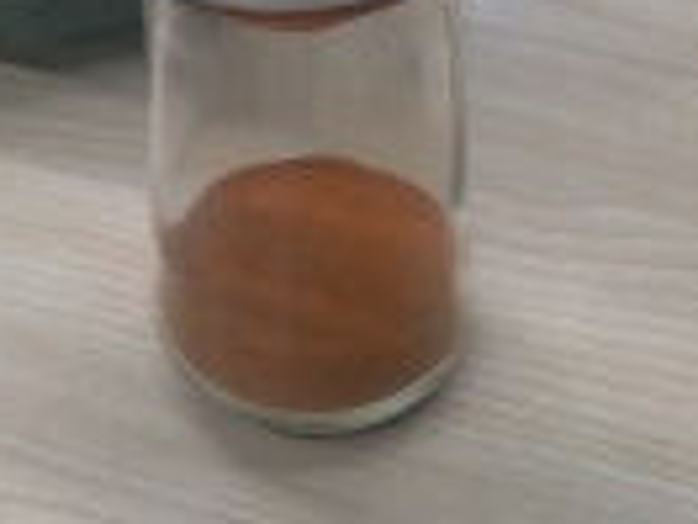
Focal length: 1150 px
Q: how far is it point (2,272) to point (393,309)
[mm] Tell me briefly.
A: Best guess: 116 mm.
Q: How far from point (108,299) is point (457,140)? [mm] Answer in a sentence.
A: It comes to 105 mm.
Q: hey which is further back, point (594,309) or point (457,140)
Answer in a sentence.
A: It's point (594,309).
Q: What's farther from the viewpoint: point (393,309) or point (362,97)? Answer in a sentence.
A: Point (393,309) is the farther one.
